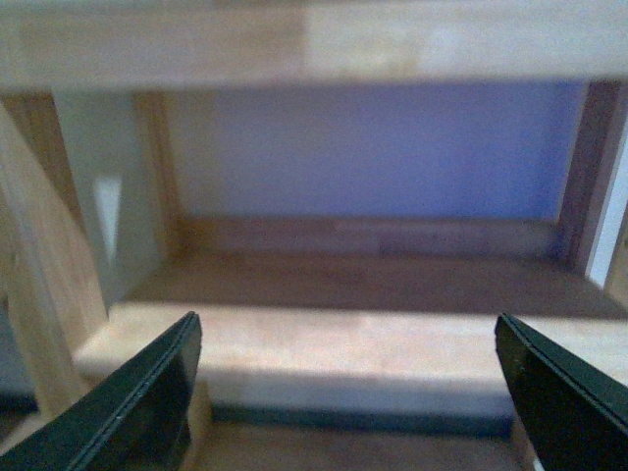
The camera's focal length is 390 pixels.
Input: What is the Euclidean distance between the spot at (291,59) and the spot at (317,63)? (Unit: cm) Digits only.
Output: 1.5
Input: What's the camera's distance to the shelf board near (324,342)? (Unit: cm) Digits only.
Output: 42.0
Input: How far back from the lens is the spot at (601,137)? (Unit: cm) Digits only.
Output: 48.4
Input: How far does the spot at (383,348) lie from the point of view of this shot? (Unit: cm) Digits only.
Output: 40.7
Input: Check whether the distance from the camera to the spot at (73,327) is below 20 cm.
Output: No
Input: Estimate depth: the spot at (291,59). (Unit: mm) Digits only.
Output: 233
